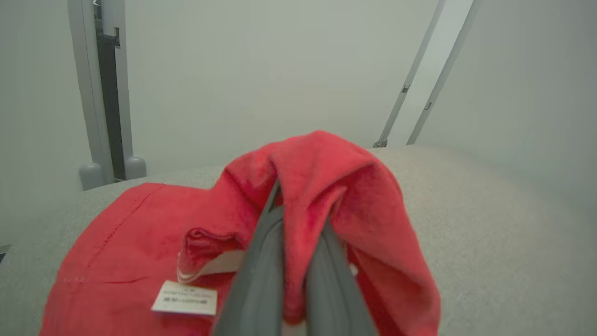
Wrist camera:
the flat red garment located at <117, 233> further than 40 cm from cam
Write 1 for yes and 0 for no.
0
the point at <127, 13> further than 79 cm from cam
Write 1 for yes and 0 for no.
0
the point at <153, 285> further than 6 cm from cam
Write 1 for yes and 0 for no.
1
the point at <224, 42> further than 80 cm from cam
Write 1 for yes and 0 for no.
0
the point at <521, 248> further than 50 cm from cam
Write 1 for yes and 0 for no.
0
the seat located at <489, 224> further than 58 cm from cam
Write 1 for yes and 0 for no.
0
